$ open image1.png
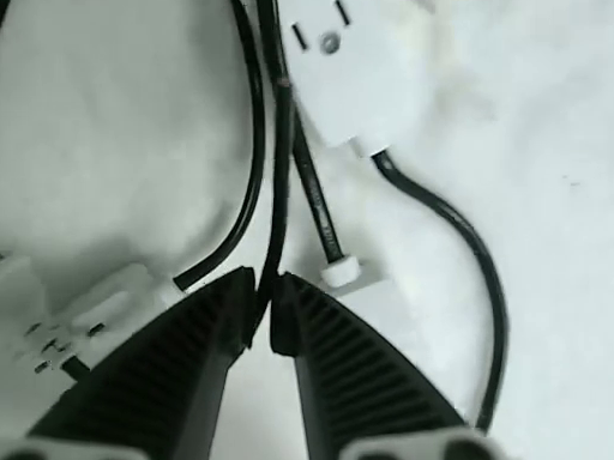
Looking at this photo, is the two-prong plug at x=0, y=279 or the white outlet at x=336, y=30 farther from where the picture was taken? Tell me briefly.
The farther one is the two-prong plug.
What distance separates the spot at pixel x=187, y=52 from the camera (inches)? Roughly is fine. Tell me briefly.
I'd say 6 in.
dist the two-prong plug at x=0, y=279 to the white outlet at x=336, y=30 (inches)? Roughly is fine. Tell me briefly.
Just about 5 in.
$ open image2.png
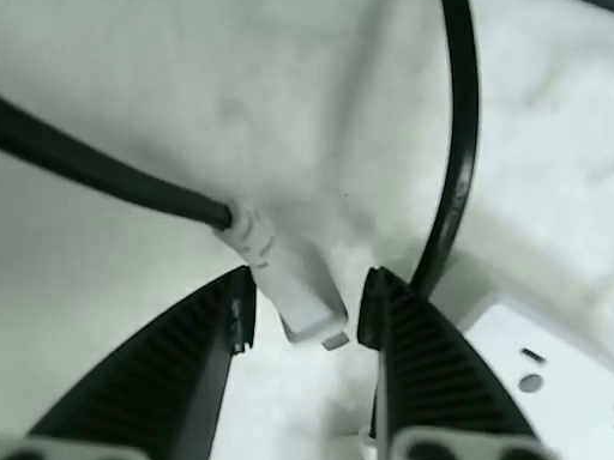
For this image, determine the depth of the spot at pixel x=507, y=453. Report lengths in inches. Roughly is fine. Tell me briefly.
Roughly 3 in.
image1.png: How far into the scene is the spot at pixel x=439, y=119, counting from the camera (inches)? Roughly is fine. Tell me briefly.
I'd estimate 6 in.
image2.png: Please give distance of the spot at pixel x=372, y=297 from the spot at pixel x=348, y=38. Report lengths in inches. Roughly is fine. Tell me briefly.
approx 2 in
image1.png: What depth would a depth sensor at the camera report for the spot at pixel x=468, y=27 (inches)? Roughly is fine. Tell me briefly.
I'd say 6 in.
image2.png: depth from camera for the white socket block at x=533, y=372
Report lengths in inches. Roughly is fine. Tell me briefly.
Close to 5 in.
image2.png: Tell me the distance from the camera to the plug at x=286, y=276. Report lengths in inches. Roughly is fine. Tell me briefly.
Depth: 5 in.
